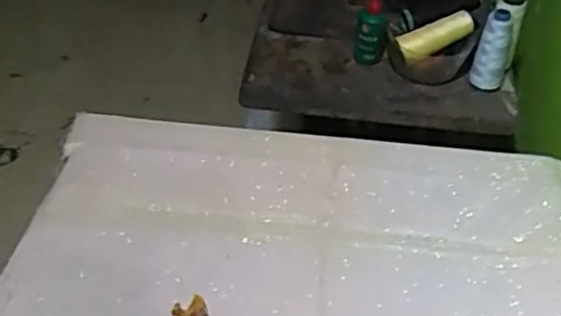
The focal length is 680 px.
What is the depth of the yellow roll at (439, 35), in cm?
97.9
